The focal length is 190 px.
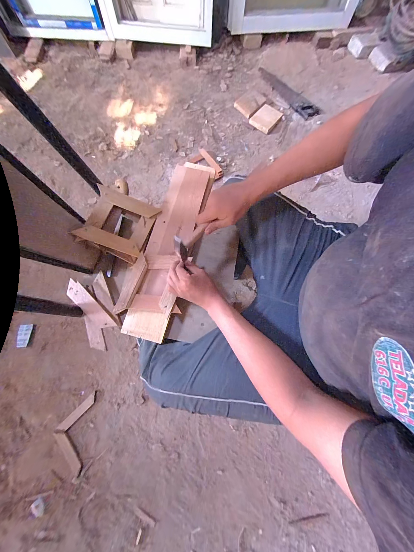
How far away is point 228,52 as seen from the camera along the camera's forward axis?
1.525 metres

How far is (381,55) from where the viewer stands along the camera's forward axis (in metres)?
1.339

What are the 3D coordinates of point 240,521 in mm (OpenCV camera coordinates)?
(134, 967, 736)

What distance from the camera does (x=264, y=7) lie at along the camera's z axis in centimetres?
145.1

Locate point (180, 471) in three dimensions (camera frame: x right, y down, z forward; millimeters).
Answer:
(-110, 809, 773)

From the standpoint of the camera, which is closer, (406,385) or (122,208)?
(406,385)

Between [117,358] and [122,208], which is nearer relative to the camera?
[122,208]

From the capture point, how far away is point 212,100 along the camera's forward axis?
136.6cm

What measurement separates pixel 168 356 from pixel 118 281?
25.4 cm

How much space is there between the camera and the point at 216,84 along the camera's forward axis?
1422 millimetres

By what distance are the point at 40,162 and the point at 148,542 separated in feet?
6.527

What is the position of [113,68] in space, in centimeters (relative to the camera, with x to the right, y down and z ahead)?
(-73.4, -162.0, 146.3)

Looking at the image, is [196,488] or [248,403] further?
[196,488]

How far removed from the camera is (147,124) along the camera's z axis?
128.9 cm

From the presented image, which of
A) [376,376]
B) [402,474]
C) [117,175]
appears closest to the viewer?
[402,474]

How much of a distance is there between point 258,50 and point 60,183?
1886mm

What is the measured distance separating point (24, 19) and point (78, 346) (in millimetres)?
2491

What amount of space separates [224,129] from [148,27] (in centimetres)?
106.4

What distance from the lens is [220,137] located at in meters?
1.290

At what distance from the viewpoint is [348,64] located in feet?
4.693

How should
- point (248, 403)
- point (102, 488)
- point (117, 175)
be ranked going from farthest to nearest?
point (117, 175) > point (102, 488) > point (248, 403)

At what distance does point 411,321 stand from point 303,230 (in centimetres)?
31.9

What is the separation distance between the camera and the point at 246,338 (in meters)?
0.367
